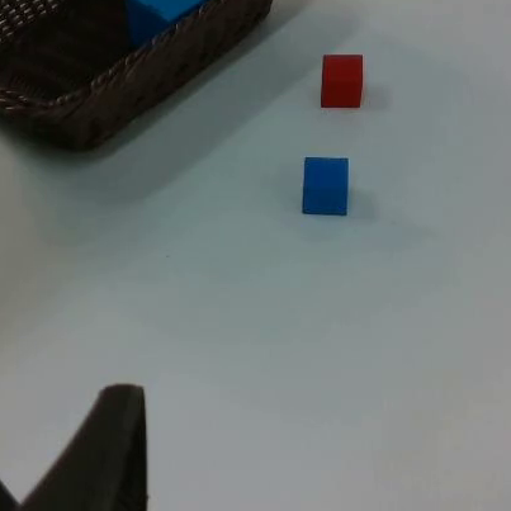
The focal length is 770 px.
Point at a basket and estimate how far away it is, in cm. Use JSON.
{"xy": [31, 36], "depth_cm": 65.1}
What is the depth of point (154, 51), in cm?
53.1
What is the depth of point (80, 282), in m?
0.49
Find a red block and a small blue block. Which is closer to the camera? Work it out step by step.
Red block: at (344, 70), depth ≈ 56.7 cm
Small blue block: at (326, 174), depth ≈ 49.9 cm
Comparison: 49.9 < 56.7
Closer: small blue block
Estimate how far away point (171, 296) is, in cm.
47.7
